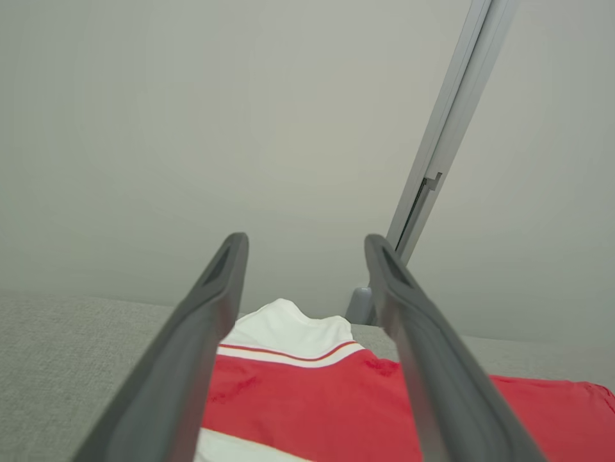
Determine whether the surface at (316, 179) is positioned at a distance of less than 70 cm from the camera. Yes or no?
Yes.
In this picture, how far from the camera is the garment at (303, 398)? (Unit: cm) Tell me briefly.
The camera is 25.7 cm from the garment at (303, 398).
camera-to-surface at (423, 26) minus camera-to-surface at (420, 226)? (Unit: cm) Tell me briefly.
Depth difference is -15.6 cm.
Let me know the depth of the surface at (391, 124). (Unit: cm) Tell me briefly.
I'd estimate 51.4 cm.
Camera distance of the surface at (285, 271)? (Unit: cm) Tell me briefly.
63.2 cm or so.
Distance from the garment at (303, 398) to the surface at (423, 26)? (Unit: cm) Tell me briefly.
The distance is about 51.7 cm.
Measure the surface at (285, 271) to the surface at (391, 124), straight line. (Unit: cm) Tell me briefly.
Best guess: 33.9 cm.
